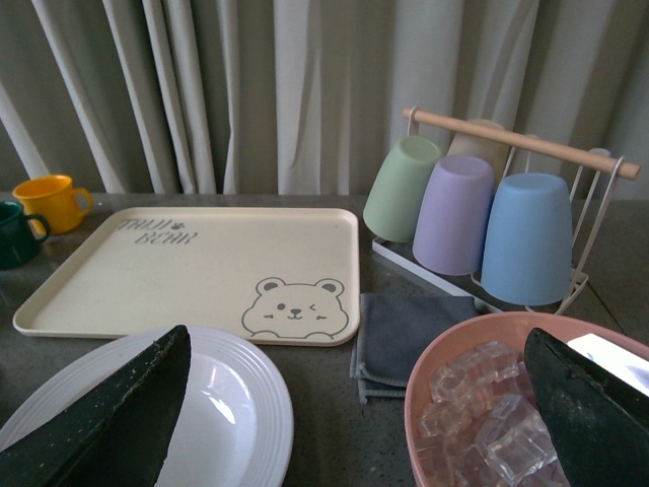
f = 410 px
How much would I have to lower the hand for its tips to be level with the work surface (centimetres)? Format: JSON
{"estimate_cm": 23.2}
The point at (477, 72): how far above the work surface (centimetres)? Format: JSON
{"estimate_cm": 20.2}
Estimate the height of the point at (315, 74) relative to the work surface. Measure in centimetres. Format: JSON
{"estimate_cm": 19.9}
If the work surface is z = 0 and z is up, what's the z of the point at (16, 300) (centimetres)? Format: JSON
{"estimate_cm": 0.0}
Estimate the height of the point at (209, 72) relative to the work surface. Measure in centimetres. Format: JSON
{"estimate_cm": 19.9}
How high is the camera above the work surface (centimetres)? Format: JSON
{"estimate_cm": 30.6}
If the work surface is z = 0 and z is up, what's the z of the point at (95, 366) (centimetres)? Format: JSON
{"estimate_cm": 3.2}
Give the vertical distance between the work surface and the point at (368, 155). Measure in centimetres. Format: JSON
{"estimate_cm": 6.8}
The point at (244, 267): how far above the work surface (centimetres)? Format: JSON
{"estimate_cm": 0.0}
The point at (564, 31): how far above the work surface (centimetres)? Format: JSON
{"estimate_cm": 25.1}
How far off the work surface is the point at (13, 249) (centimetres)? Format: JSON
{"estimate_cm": 2.0}
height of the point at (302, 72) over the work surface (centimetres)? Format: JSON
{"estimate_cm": 20.3}
